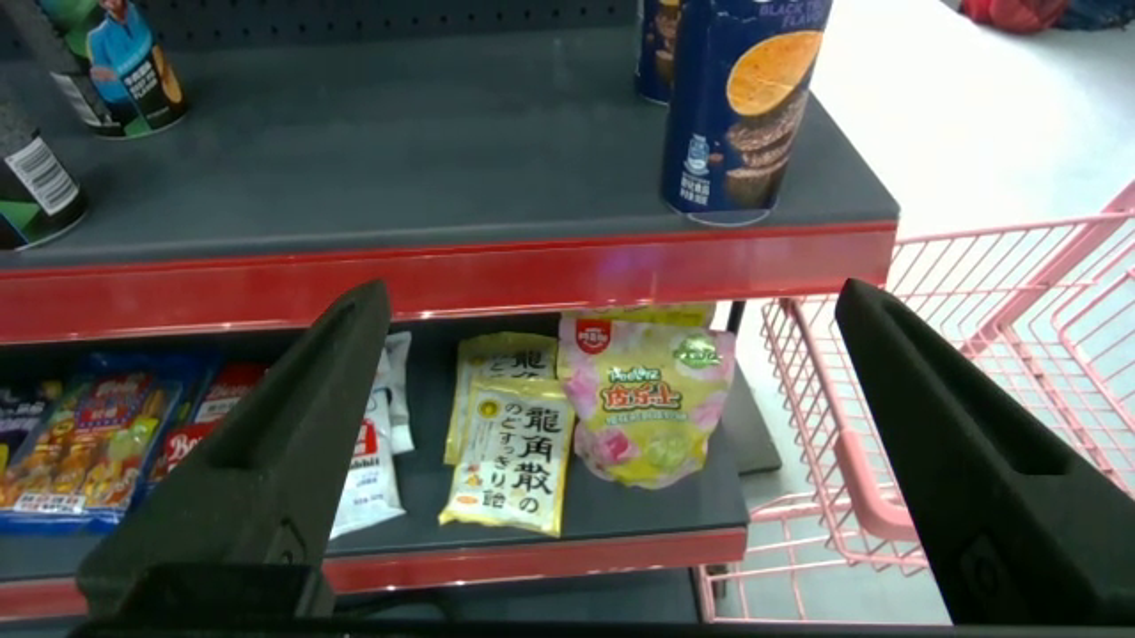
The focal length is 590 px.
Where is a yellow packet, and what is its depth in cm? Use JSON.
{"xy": [506, 435], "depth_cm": 68.1}
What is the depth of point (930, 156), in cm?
187.3
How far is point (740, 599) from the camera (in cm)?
96.6
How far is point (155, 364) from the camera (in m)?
0.750
